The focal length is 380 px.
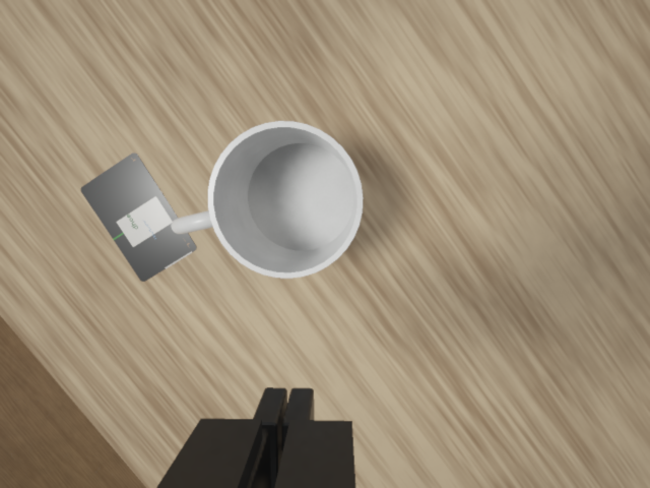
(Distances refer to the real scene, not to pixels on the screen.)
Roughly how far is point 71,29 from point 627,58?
1.277 ft

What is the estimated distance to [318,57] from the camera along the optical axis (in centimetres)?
26.7

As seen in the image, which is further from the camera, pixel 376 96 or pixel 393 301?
pixel 393 301

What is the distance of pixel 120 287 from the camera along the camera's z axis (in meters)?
0.300

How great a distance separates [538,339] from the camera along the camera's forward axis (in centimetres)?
28.8

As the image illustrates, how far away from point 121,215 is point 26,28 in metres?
0.148

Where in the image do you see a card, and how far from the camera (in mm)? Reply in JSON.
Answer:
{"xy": [137, 217], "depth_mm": 290}

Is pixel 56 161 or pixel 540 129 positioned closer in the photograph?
pixel 540 129

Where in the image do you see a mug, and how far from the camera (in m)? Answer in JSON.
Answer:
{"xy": [281, 200], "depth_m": 0.279}

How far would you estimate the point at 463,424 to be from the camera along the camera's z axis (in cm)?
30.2

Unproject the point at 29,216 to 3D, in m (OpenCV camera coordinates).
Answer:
(-0.231, -0.022, 0.295)

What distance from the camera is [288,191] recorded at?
0.911 feet

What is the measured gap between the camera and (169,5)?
0.875ft

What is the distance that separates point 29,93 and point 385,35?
0.867 feet

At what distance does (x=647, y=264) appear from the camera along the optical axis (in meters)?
0.276

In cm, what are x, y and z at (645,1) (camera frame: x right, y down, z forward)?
(21.2, -16.1, 25.0)

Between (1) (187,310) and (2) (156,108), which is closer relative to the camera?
(2) (156,108)

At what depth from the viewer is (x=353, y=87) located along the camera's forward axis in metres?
0.268

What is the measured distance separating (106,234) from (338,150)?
0.206 m
